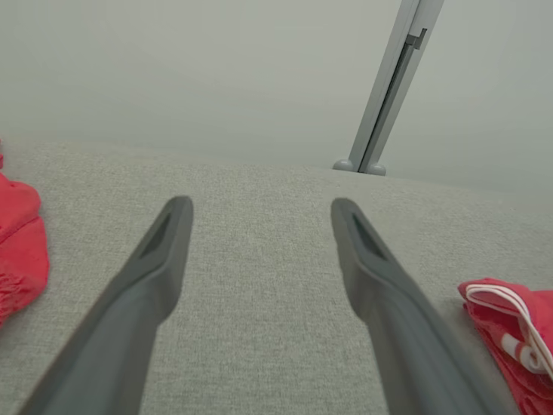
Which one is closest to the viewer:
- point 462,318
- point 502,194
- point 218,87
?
point 462,318

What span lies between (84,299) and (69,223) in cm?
7.5

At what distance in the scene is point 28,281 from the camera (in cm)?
20.1

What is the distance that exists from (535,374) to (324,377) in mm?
119

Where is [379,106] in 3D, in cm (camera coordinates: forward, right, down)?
(67.4, 19.1, -18.6)

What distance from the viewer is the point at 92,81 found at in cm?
60.8

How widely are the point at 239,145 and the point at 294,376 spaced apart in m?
0.542

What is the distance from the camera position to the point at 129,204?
297mm

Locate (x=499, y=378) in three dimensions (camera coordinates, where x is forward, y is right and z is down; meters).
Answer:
(0.218, 0.130, 0.099)

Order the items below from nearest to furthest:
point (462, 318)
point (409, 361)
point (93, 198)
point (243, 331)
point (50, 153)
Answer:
point (409, 361) < point (243, 331) < point (462, 318) < point (93, 198) < point (50, 153)

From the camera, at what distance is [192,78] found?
0.617 meters

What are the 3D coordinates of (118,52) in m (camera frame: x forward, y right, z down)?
(0.584, -0.258, -0.253)

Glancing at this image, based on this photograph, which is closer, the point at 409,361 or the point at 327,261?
the point at 409,361

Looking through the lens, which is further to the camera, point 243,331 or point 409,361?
point 243,331

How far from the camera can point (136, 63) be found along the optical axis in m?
0.596

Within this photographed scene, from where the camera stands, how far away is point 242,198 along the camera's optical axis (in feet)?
1.098

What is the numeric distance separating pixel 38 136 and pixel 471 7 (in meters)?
0.785

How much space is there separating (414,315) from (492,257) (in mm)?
301

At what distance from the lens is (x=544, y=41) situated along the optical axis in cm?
61.9

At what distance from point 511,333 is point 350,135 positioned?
0.521m

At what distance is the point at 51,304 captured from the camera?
210mm

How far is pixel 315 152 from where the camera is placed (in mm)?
714

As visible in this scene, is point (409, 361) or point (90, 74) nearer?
point (409, 361)
